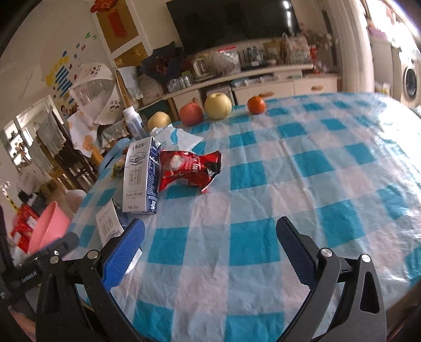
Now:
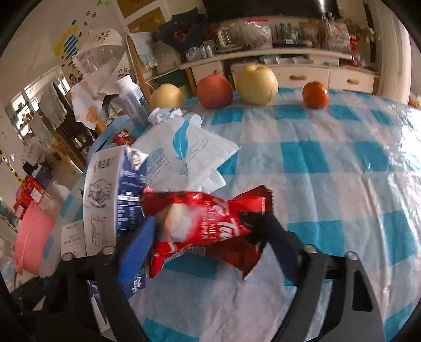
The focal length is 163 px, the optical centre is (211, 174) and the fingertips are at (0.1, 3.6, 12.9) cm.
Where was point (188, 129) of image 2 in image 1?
[177, 132]
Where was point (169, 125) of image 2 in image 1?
[167, 130]
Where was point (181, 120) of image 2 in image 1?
[173, 128]
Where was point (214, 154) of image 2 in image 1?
[191, 142]
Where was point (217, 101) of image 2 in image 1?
[192, 121]
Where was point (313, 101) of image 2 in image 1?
[254, 109]
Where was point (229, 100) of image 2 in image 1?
[201, 120]
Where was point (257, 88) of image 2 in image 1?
[216, 109]
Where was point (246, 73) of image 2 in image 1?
[209, 100]
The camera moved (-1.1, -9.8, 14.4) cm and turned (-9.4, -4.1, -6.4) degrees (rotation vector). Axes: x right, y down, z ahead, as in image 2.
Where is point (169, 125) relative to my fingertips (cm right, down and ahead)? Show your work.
In image 1: (167, 130)
Lens distortion: small
Corrected for the turn = (167, 130) rotated by (9.4, 4.1, 6.4) degrees = (184, 96)
Parallax in y = 96 - 125 = -29 px
Pixels from centre = 96 - 174 = -78 px
Depth = (focal length * move down - pixels from centre * move ahead) / parallax = (163 * (-9.8) - (-78) * 14.4) / (-29) = (-1597.4 - (-1123.2)) / (-29) = -474.2 / (-29) = 16.4 cm
Right of the camera: about -4.5 cm
Down from the camera: about -5.2 cm
From the fingertips = (right, down, depth) - fingertips = (-4.5, -5.2, 16.4) - (0.1, 3.6, 12.9) = (-4.6, -8.8, 3.5) cm
Would the fingertips close on that exact spot? no
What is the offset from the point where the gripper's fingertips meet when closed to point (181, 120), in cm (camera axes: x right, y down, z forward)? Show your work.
In image 1: (173, 128)
Lens distortion: too large to triangulate
Depth by eye: about 16.1 cm
Right of the camera: about -3.1 cm
Down from the camera: about -5.6 cm
From the fingertips = (right, down, depth) - fingertips = (-3.1, -5.6, 16.1) - (0.1, 3.6, 12.9) = (-3.2, -9.2, 3.2) cm
Would the fingertips close on that exact spot? no
